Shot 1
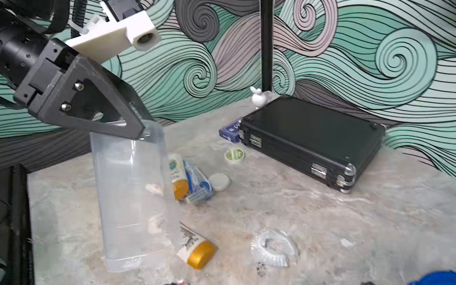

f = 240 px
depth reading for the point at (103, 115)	0.269 m
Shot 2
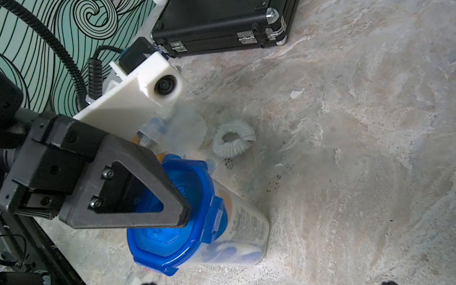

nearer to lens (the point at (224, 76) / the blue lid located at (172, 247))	the blue lid located at (172, 247)
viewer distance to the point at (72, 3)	0.681 m
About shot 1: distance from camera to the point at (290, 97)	0.705 m
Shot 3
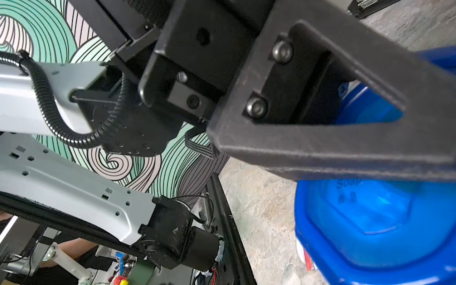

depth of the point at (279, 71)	0.091 m
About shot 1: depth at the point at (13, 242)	0.447 m
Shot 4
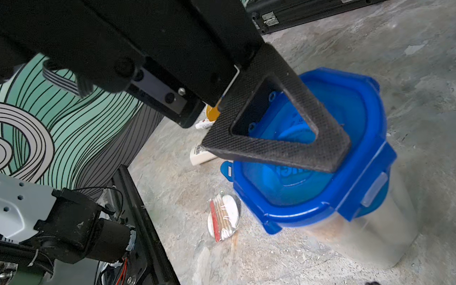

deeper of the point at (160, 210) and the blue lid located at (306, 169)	the point at (160, 210)
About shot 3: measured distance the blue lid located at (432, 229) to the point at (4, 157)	0.410 m
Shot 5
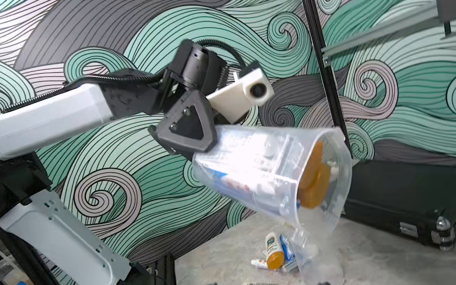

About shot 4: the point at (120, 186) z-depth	0.647 m
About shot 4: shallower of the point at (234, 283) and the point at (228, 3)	the point at (228, 3)
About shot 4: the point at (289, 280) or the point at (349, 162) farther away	the point at (289, 280)
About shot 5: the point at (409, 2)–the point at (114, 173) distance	0.872 m
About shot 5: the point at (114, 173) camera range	0.743 m
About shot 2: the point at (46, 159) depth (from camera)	0.175 m
